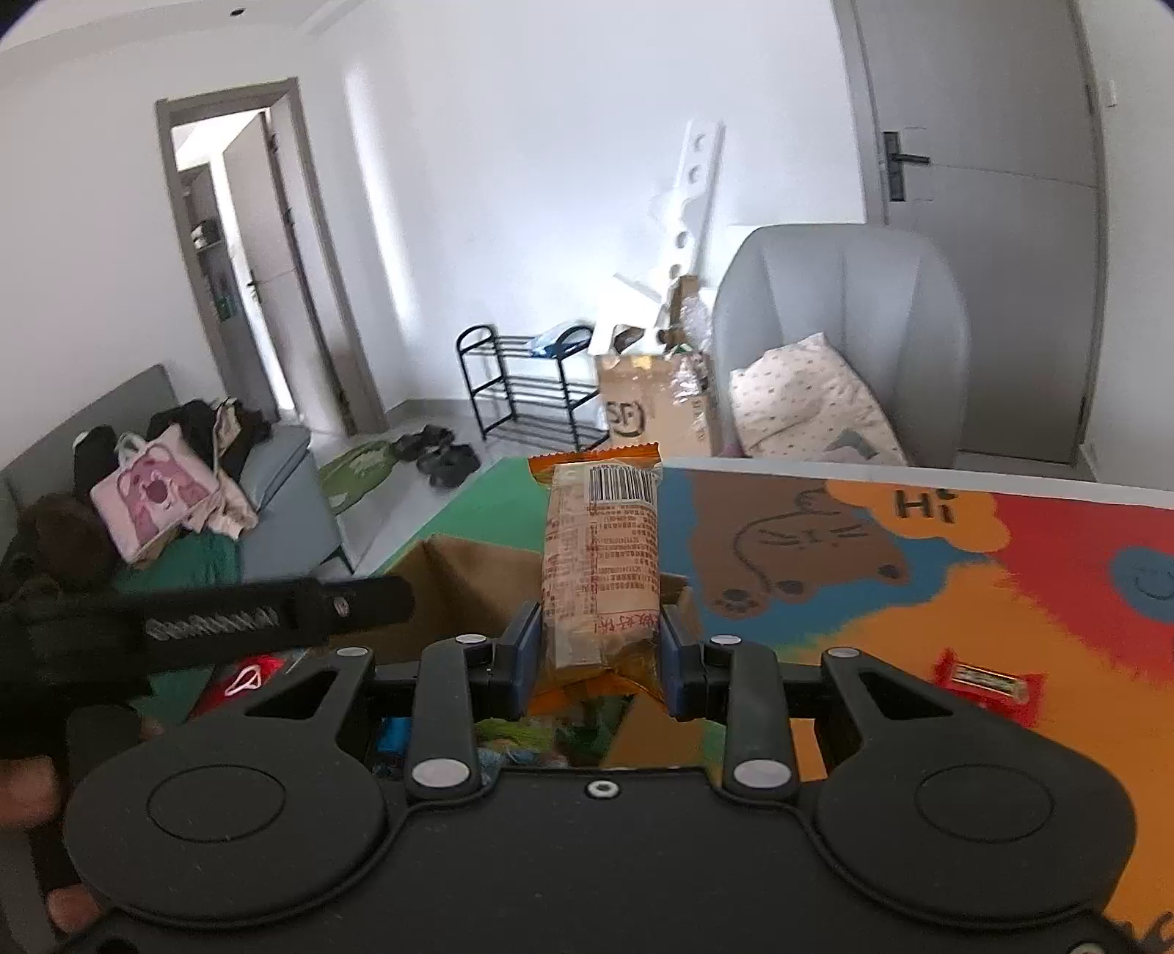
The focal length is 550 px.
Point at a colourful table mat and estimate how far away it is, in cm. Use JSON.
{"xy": [1028, 573], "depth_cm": 30.7}
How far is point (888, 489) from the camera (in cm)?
43.3
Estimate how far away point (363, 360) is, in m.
2.707
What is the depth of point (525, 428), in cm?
249.6
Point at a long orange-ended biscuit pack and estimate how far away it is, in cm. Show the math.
Position in the image: (600, 558)
Opposite edges: (542, 578), (659, 578)
Span in the image = 659 - 542 = 117 px
True span ≈ 3.0 cm
Distance from the camera = focal length × true span / span in the image = 550 × 3.0 / 117 = 14.1 cm
